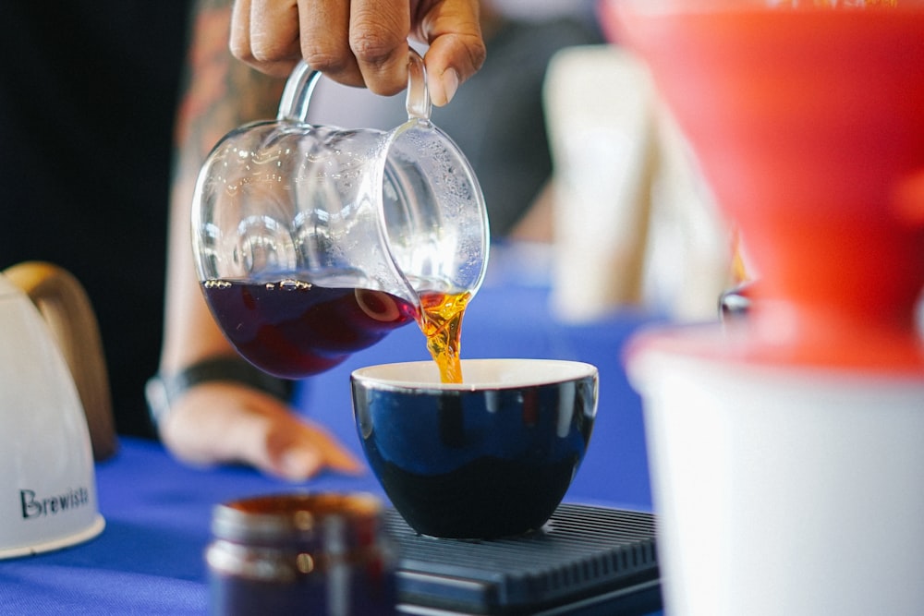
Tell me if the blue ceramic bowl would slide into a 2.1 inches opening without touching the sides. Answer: no
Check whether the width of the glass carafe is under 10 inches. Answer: yes
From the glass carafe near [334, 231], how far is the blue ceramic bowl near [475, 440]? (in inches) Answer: 4.5 inches
